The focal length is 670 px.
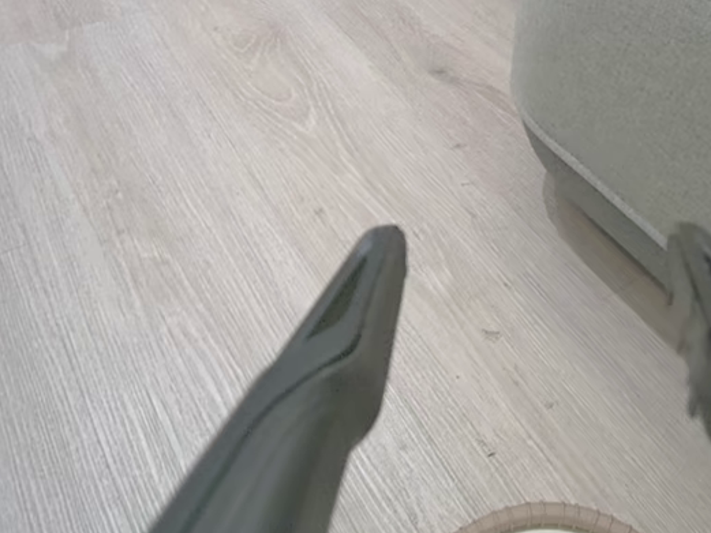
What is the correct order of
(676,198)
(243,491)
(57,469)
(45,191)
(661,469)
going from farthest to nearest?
(45,191), (57,469), (661,469), (676,198), (243,491)

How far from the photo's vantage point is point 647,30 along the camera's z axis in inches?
14.50

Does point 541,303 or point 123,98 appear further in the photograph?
point 123,98

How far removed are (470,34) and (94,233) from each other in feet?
1.500

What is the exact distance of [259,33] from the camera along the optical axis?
2.702 ft

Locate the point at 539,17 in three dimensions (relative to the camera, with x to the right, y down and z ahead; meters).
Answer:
(0.129, -0.183, 0.460)

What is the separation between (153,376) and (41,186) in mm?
241

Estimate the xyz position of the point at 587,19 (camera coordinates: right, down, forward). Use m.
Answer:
(0.149, -0.165, 0.411)

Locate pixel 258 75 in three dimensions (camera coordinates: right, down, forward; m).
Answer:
(-0.107, -0.212, 0.774)

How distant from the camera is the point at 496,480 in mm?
482

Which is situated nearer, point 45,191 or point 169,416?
point 169,416

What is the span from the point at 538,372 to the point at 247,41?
0.526 metres

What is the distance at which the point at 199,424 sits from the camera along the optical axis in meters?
0.533

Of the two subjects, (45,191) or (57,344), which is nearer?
(57,344)

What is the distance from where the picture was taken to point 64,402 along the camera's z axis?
556 mm

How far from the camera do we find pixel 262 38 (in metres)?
0.816

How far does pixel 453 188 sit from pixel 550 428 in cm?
25.2

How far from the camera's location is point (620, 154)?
43.6 centimetres

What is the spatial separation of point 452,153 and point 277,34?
0.286 meters

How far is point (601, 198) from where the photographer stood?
0.489 m

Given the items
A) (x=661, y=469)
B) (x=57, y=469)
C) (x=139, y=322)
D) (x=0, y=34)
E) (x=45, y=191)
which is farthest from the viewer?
(x=0, y=34)

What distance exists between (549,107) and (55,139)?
1.598 ft

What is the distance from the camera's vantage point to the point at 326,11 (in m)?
0.844
